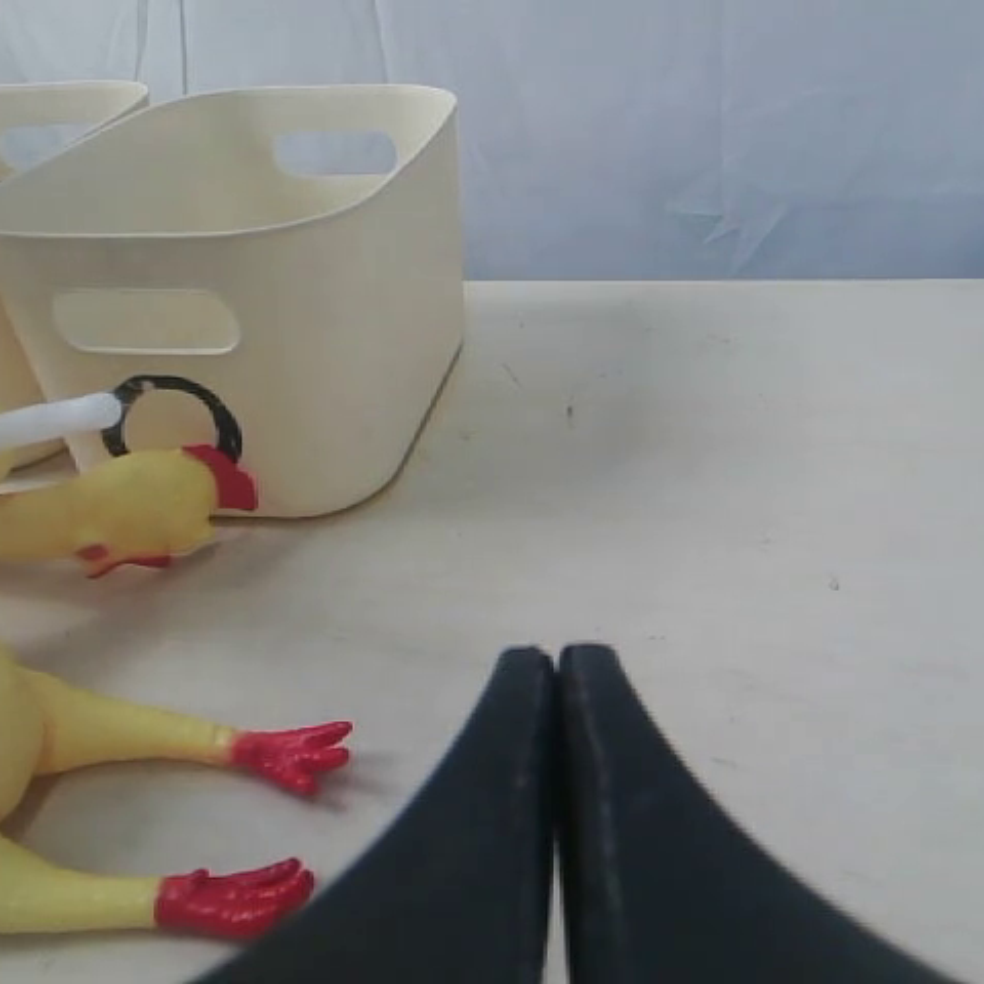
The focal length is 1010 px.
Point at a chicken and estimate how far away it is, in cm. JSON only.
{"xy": [142, 507], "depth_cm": 40.8}
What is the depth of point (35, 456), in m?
0.514
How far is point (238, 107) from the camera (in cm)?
61.0
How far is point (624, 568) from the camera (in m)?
0.423
